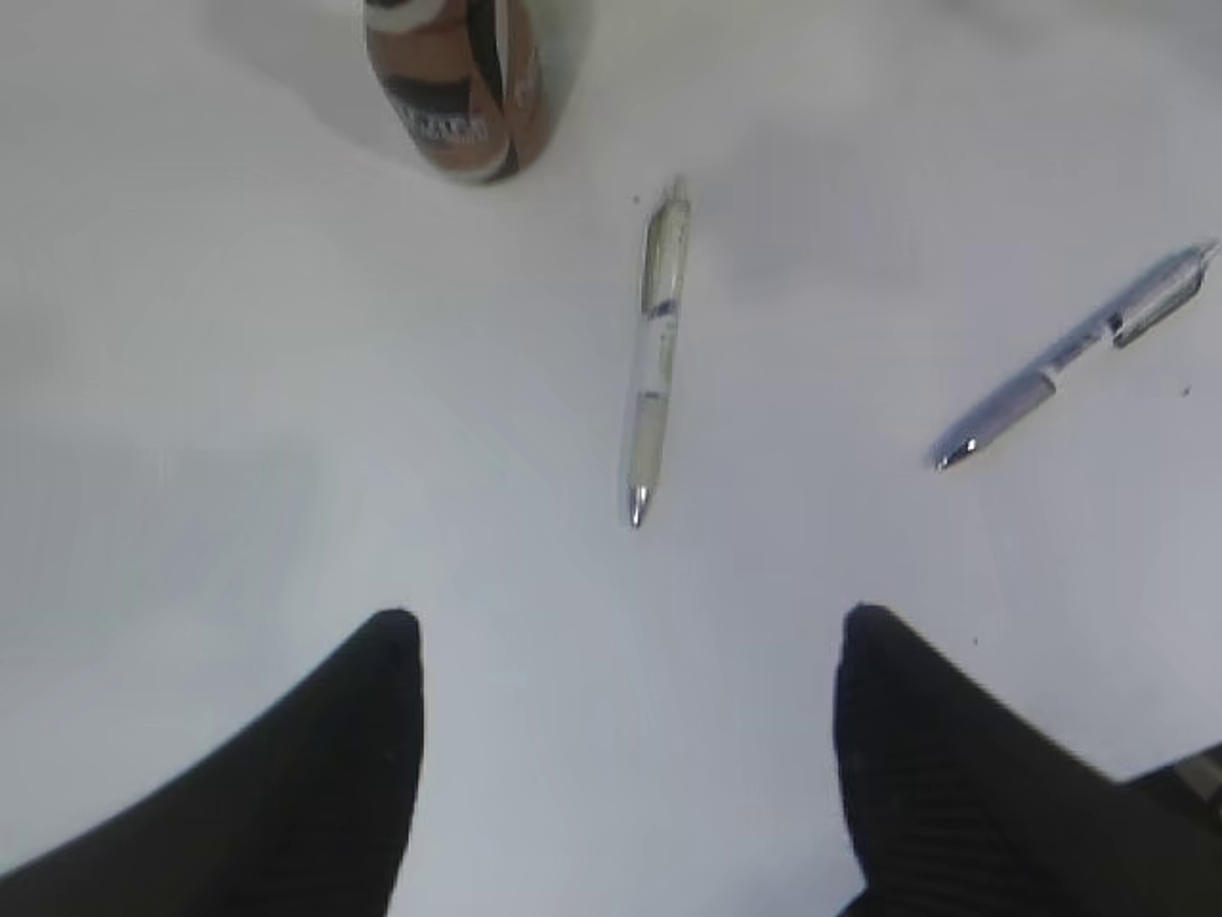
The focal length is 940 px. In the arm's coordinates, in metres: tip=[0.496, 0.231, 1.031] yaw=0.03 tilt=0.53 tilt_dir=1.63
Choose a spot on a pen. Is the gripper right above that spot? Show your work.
Pen: pixel (669, 228)
Spot straight below the gripper: (631, 611)
Error right in the picture: about 0.015 m
Error up in the picture: about 0.154 m
Picture right, in the arm's axes = (cos(yaw), sin(yaw)) = (cos(0.03), sin(0.03)) = (1.000, 0.030)
Picture up, in the arm's axes = (-sin(yaw), cos(yaw)) = (-0.030, 1.000)
Move = error right * picture right + error up * picture up = 0.015 * (1.000, 0.030) + 0.154 * (-0.030, 1.000) = (0.010, 0.154) m
Goal = tip + move = (0.496, 0.231) + (0.010, 0.154) = (0.506, 0.385) m
Distance to move = sqrt(0.010^2 + 0.154^2) = 0.154 m
Lined up (within 0.02 m)? 0.154 >= 0.02, so no
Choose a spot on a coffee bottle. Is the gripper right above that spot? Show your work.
Coffee bottle: pixel (455, 62)
Spot straight below the gripper: (631, 611)
Error right in the picture: about -0.058 m
Error up in the picture: about 0.177 m
Picture right, in the arm's axes = (cos(yaw), sin(yaw)) = (cos(0.03), sin(0.03)) = (1.000, 0.030)
Picture up, in the arm's axes = (-sin(yaw), cos(yaw)) = (-0.030, 1.000)
Move = error right * picture right + error up * picture up = -0.058 * (1.000, 0.030) + 0.177 * (-0.030, 1.000) = (-0.063, 0.175) m
Goal = tip + move = (0.496, 0.231) + (-0.063, 0.175) = (0.433, 0.406) m
Distance to move = sqrt((-0.063)^2 + 0.175^2) = 0.186 m
Lined up (within 0.02 m)? 0.186 >= 0.02, so no
